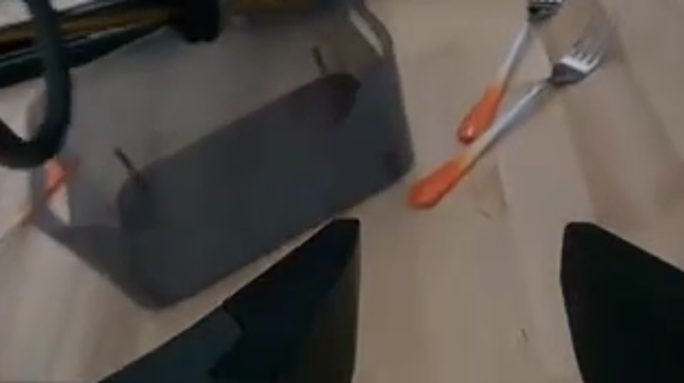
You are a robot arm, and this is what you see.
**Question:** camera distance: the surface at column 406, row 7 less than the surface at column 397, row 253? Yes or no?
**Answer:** No.

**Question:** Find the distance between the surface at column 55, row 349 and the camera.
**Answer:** Around 0.40 m.

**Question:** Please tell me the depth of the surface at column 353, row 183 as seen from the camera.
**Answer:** Around 0.40 m.

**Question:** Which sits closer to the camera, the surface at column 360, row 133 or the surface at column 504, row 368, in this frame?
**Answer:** The surface at column 504, row 368.

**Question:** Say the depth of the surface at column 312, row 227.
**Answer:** Around 0.40 m.

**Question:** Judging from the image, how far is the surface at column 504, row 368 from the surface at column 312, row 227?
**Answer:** Around 0.14 m.

